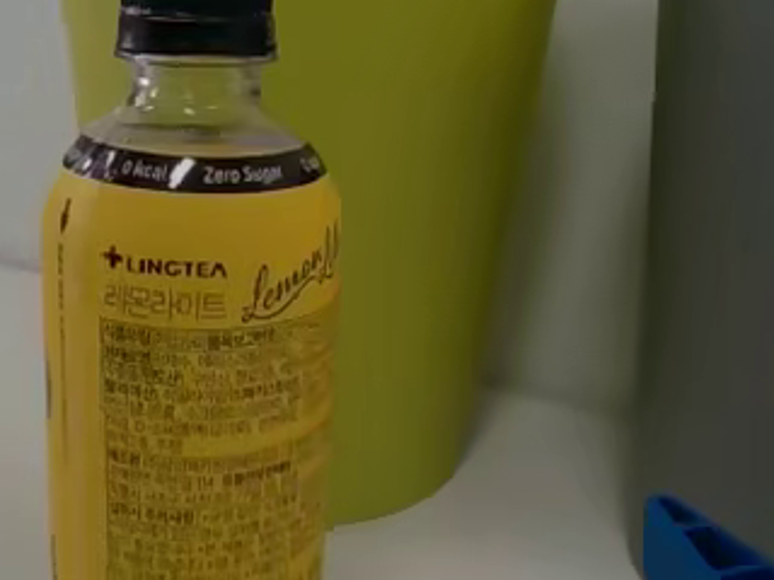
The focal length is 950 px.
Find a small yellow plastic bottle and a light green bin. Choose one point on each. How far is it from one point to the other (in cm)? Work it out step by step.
Small yellow plastic bottle: pixel (192, 453), depth ≈ 18.1 cm
Light green bin: pixel (366, 184), depth ≈ 31.3 cm
Gap in the image plane ≈ 7.5 cm
Depth gap = 31.3 - 18.1 = 13.2 cm
Distance = √(gap in the image plane² + depth gap²) = √(7.5² + 13.2²) = 15.2 cm
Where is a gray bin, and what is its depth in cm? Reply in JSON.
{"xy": [767, 211], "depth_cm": 24.8}
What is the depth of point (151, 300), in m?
0.172
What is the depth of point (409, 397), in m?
0.355
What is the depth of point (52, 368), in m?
0.189
